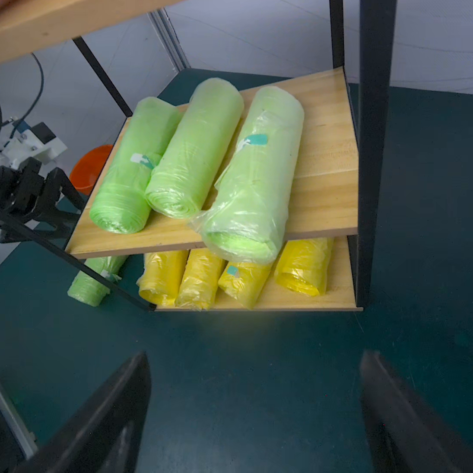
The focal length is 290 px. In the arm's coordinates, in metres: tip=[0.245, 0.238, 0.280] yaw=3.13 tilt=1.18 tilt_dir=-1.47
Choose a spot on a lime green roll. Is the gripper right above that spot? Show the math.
Lime green roll: pixel (241, 229)
Where the gripper would land: (318, 439)
Error right in the image ≈ -0.017 m
Error up in the image ≈ 0.095 m
Image right, in the arm's axes = (cos(yaw), sin(yaw)) = (cos(3.13), sin(3.13)) = (-1.000, 0.012)
Image up, in the arm's axes = (-sin(yaw), cos(yaw)) = (-0.012, -1.000)
Move = error right * image right + error up * image up = -0.017 * (-1.000, 0.012) + 0.095 * (-0.012, -1.000) = (0.016, -0.095) m
New position = tip + move = (0.245, 0.238) + (0.016, -0.095) = (0.261, 0.143) m
Length of the move = sqrt(0.016^2 + (-0.095)^2) = 0.096 m
Lined up (within 0.02 m)? 0.096 >= 0.02, so no
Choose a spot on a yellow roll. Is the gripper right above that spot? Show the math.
Yellow roll: pixel (158, 283)
Where the gripper would land: (318, 439)
Error right in the image ≈ -0.181 m
Error up in the image ≈ 0.156 m
Image right, in the arm's axes = (cos(yaw), sin(yaw)) = (cos(3.13), sin(3.13)) = (-1.000, 0.012)
Image up, in the arm's axes = (-sin(yaw), cos(yaw)) = (-0.012, -1.000)
Move = error right * image right + error up * image up = -0.181 * (-1.000, 0.012) + 0.156 * (-0.012, -1.000) = (0.179, -0.158) m
New position = tip + move = (0.245, 0.238) + (0.179, -0.158) = (0.424, 0.080) m
Length of the move = sqrt(0.179^2 + (-0.158)^2) = 0.239 m
Lined up (within 0.02 m)? 0.239 >= 0.02, so no
